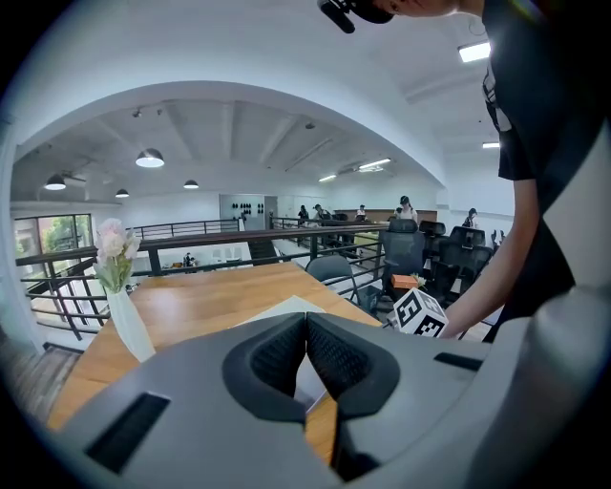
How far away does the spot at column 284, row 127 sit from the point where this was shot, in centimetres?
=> 353.9
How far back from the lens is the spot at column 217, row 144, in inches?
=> 163.8
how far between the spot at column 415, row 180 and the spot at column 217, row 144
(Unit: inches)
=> 288.6
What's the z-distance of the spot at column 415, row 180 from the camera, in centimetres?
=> 423.7
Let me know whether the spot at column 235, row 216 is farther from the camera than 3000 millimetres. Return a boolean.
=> True
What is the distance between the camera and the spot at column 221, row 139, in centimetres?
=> 392.3
